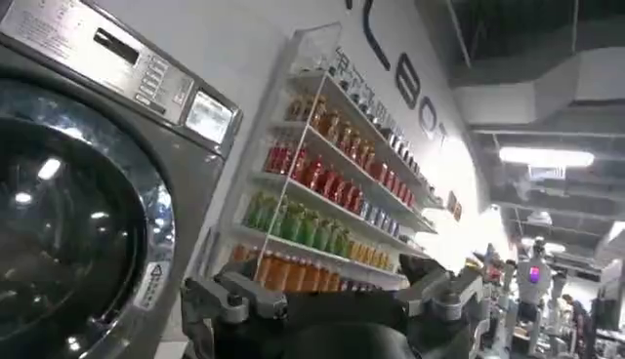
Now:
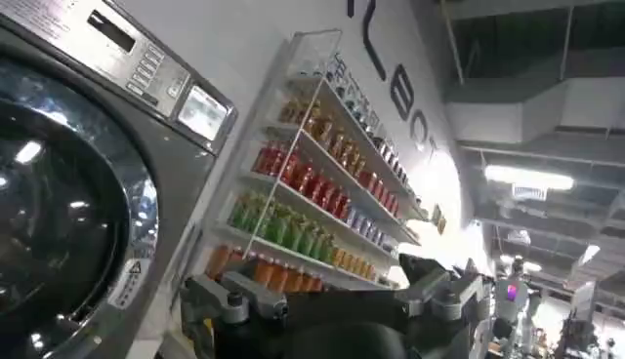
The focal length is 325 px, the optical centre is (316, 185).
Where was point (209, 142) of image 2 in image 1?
[217, 146]
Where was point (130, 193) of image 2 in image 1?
[146, 201]
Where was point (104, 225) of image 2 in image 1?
[125, 233]
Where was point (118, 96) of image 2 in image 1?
[127, 107]
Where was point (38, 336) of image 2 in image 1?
[73, 337]
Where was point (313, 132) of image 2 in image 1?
[320, 128]
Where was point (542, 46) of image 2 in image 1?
[550, 20]
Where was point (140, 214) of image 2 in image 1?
[156, 220]
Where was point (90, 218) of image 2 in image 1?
[110, 227]
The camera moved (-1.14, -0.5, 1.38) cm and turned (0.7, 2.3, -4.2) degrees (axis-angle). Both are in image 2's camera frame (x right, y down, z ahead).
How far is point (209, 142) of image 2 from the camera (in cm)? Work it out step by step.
Same point in image 1: (217, 146)
Lens distortion: small
Without the rotation = (217, 146) rotated by (-0.7, -2.3, 4.2) degrees = (206, 142)
Disparity in x = 206 - 209 = -3 px, too small to triangulate
Depth ~ 76.3 cm
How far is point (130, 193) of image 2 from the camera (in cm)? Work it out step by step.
Same point in image 1: (146, 201)
Lens distortion: small
Without the rotation = (146, 201) rotated by (-0.7, -2.3, 4.2) degrees = (128, 192)
Disparity in x = 128 - 130 = -2 px, too small to triangulate
Depth ~ 63.4 cm
